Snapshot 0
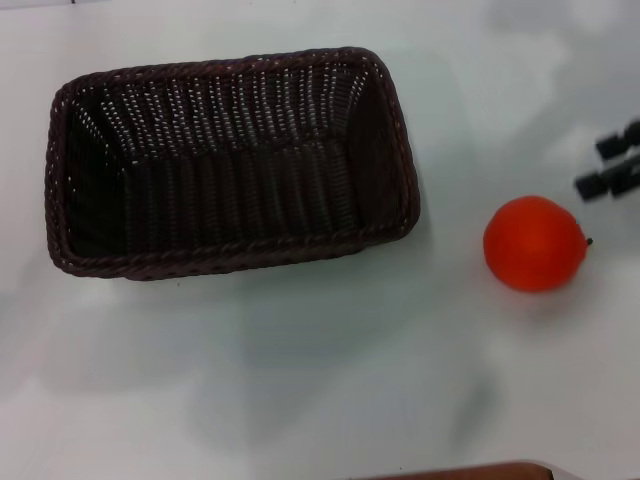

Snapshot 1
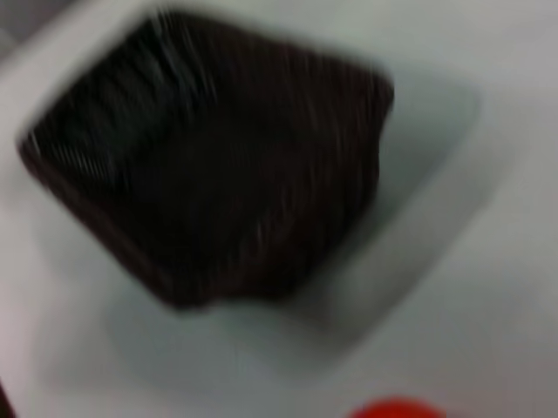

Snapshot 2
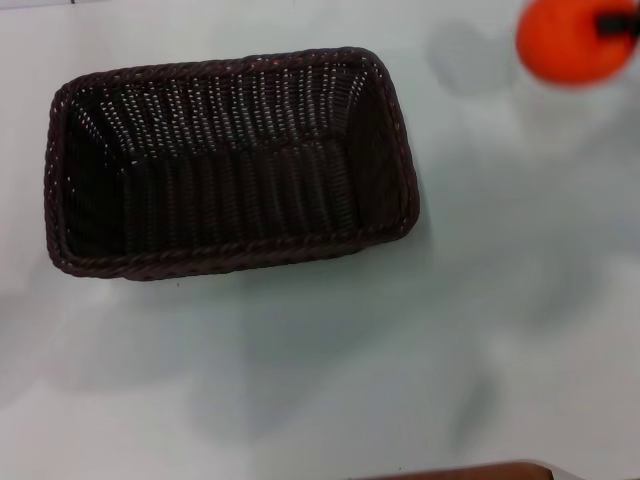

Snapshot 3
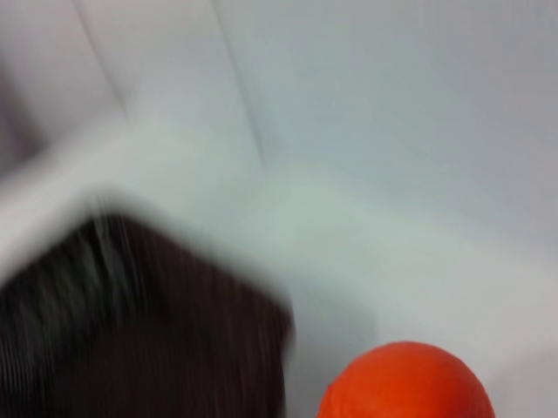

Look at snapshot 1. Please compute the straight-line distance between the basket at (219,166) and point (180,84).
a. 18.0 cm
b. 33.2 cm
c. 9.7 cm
c. 9.7 cm
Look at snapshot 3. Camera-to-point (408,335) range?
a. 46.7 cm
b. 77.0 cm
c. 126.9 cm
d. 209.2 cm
a. 46.7 cm
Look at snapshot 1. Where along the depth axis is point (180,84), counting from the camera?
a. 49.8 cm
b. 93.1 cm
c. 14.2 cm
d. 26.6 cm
a. 49.8 cm
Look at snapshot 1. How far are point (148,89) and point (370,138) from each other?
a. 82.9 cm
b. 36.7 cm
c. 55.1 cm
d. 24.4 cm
d. 24.4 cm
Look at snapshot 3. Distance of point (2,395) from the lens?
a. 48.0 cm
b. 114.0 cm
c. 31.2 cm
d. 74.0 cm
a. 48.0 cm
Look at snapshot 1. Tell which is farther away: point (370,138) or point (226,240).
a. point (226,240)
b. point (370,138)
a. point (226,240)
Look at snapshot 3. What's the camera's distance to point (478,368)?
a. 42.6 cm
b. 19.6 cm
a. 42.6 cm
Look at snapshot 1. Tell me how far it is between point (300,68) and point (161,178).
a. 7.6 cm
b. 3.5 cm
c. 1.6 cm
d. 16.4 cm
d. 16.4 cm
